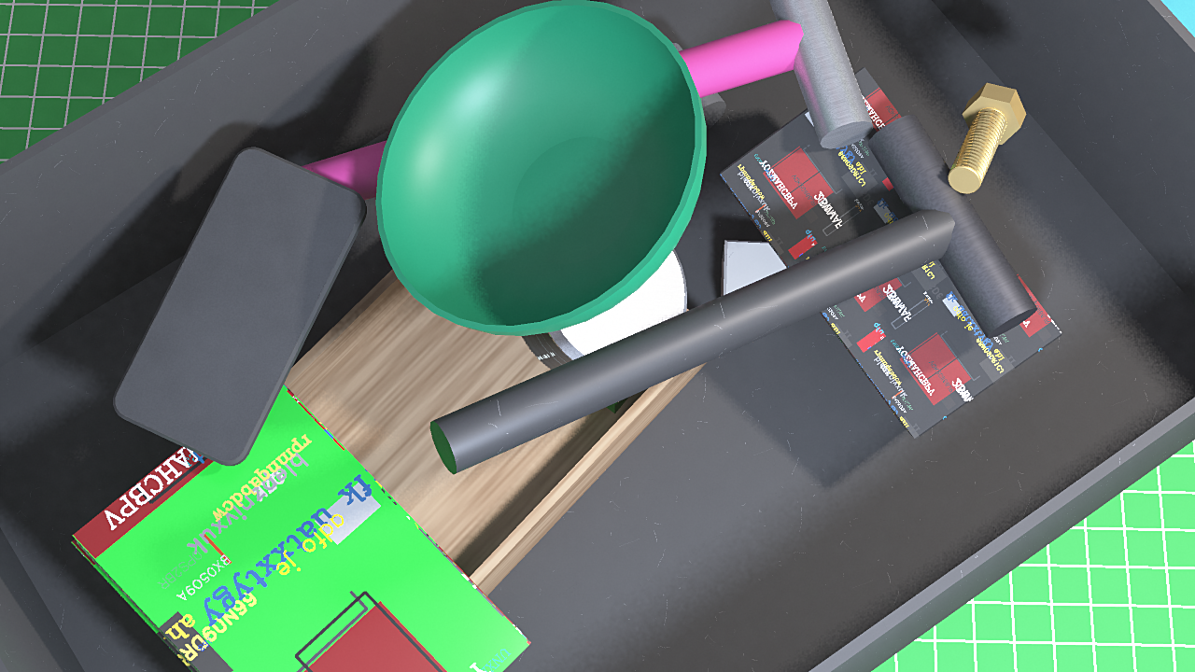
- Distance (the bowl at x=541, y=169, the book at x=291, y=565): 22.3 centimeters.
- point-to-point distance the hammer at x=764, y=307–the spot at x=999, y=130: 15.7 centimeters.
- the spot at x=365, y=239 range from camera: 98.4 centimeters.
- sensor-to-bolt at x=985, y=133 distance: 85.0 centimeters.
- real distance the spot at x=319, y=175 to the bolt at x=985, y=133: 32.0 centimeters.
